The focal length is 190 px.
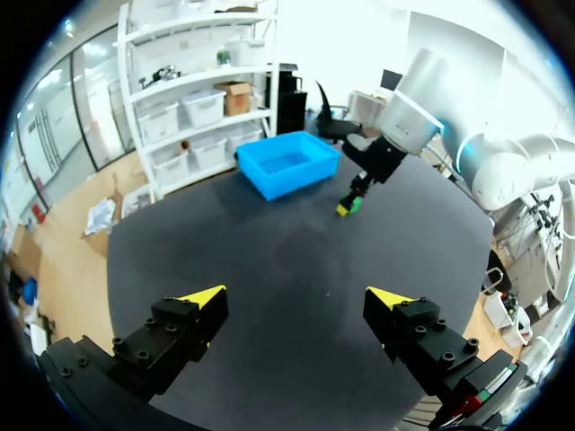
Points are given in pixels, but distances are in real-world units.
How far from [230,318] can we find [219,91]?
1.497m

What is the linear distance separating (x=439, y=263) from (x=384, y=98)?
2.715m

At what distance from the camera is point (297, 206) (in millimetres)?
425

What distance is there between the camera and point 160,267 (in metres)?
0.283

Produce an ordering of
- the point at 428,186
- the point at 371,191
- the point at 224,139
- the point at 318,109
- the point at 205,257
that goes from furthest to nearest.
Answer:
the point at 318,109, the point at 224,139, the point at 428,186, the point at 371,191, the point at 205,257

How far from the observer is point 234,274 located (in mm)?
304

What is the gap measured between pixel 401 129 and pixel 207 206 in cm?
41.9

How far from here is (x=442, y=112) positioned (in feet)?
0.614

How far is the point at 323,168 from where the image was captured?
18.72 inches

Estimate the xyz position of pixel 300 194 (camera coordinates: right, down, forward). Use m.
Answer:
(0.012, -0.062, 0.456)

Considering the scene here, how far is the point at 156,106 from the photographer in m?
0.912

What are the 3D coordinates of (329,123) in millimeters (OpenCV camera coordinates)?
(306, -880, 1554)

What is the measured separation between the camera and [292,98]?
1548mm

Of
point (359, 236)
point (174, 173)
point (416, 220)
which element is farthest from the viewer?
point (174, 173)

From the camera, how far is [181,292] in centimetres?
26.4

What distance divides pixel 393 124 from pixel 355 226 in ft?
0.757

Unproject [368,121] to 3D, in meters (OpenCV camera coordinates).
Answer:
(1.272, -1.712, 2.812)

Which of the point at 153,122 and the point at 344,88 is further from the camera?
the point at 344,88

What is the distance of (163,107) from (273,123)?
3.117 ft

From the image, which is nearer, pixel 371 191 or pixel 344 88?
pixel 371 191

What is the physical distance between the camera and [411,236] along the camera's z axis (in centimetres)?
39.5

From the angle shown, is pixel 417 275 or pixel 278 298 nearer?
pixel 278 298

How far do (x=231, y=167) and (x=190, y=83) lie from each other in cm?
92.0
